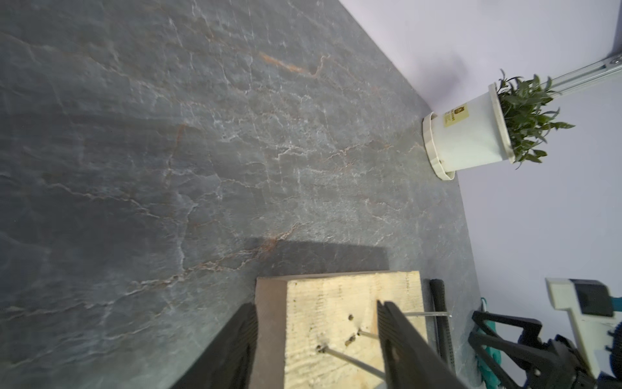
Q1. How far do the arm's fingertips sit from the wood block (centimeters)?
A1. ~5.0 centimeters

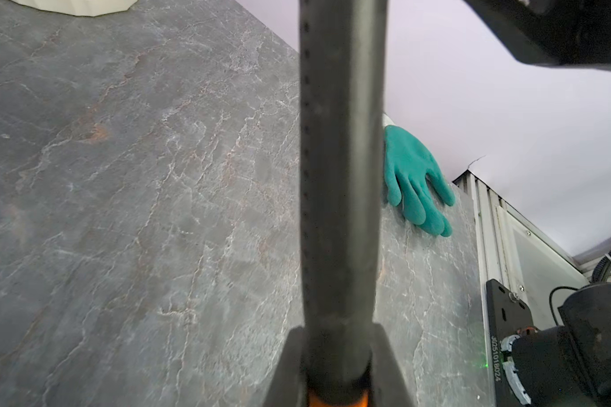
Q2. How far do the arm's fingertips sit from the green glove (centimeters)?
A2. ~33.3 centimeters

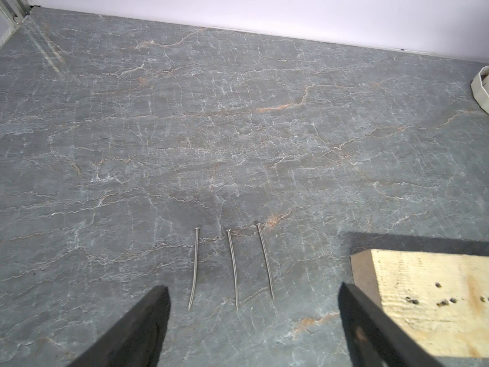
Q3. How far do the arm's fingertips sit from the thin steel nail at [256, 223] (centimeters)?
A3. ~14.6 centimeters

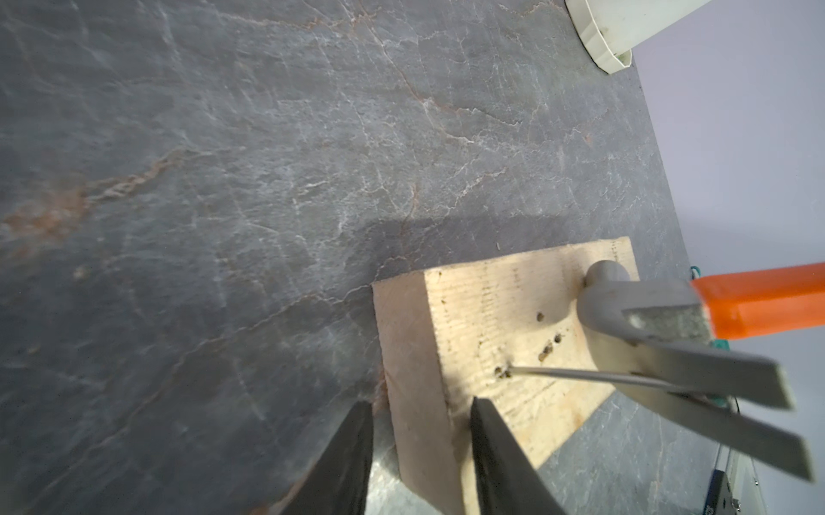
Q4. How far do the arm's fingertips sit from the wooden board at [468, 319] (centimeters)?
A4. ~3.5 centimeters

